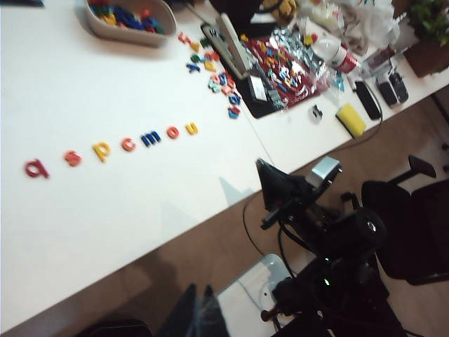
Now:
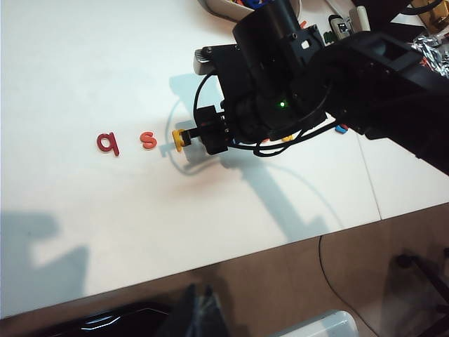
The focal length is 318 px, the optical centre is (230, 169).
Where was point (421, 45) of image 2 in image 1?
[277, 37]
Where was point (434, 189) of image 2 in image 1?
[312, 147]
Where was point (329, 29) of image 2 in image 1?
[203, 36]
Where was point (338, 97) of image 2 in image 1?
moved
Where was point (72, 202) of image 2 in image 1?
[18, 227]
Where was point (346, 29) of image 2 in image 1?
[217, 34]
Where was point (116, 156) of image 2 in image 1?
[47, 178]
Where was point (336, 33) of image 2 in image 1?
[209, 38]
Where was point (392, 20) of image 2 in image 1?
[251, 21]
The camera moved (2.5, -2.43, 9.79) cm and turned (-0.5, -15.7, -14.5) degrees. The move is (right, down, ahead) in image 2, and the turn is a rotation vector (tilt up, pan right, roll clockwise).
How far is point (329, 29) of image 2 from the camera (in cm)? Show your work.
Same point in image 1: (203, 36)
Lens distortion: small
With the camera's turn undone = (203, 36) rotated by (0.5, 15.7, 14.5) degrees = (326, 37)
Parallax in y = 37 − 29 = 8 px, too small to triangulate
Depth by eye ≈ 68.1 cm
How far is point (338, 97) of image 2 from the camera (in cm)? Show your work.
Same point in image 1: it moved, so can't triangulate
Depth by eye ≈ 25.1 cm
